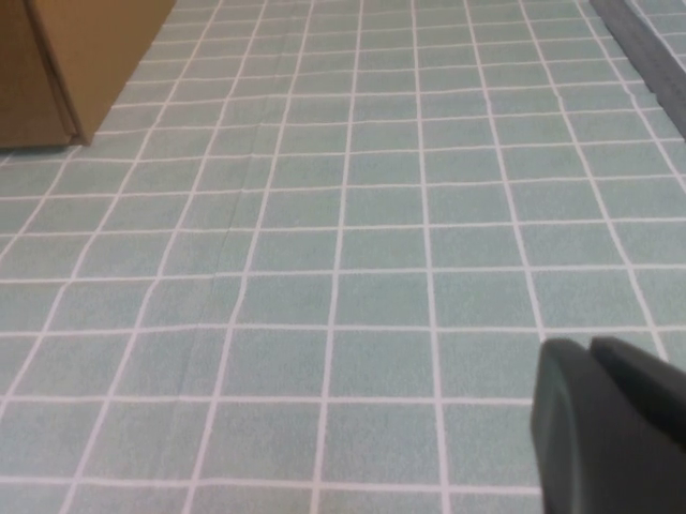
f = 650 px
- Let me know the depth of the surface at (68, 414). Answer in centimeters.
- I'd estimate 29.7 cm.
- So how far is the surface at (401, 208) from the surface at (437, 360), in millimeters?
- Best guess: 124 mm.
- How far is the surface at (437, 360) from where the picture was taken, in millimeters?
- Depth: 303 mm.
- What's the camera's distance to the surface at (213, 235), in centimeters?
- Around 39.3 cm.
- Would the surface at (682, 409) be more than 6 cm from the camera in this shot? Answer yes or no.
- yes
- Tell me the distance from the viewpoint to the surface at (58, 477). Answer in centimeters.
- Estimated at 27.2 cm.
